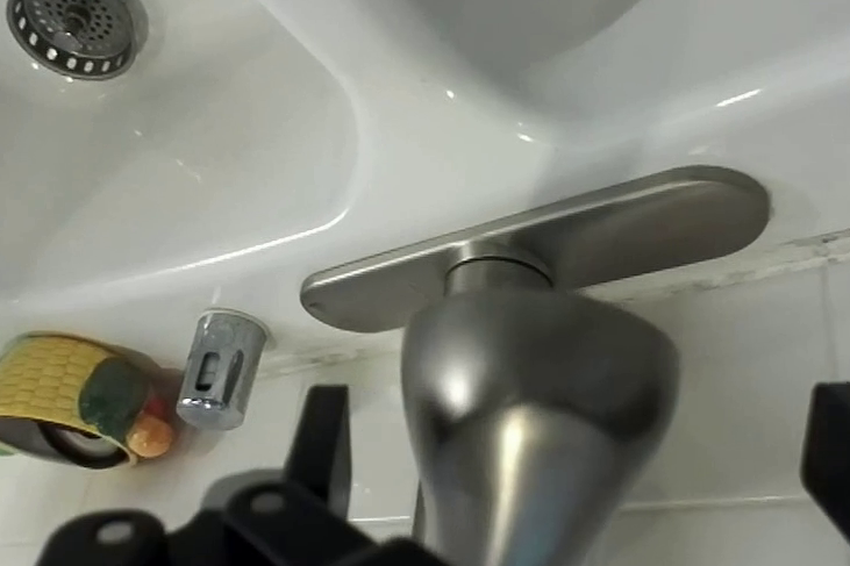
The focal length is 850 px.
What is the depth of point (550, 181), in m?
0.379
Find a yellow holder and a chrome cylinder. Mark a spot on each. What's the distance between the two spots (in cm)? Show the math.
Yellow holder: at (54, 388), depth ≈ 56.0 cm
Chrome cylinder: at (222, 370), depth ≈ 51.1 cm
Offset across the image ≈ 12.3 cm
Depth offset = 56.0 - 51.1 = 4.9 cm
Total distance = √(offset across the image² + depth offset²) = √(12.3² + 4.9²) = 13.2 cm
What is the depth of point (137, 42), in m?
0.599
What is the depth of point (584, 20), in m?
0.388
